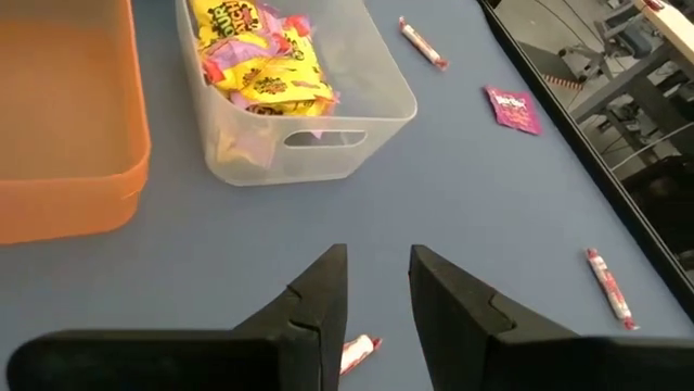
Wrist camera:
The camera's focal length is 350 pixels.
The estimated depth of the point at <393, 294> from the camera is 25 centimetres.
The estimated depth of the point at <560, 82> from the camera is 312 centimetres.
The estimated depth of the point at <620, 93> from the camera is 196 centimetres.
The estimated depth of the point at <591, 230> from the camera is 42 centimetres.
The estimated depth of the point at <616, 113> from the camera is 253 centimetres.
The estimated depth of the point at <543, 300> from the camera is 32 centimetres.
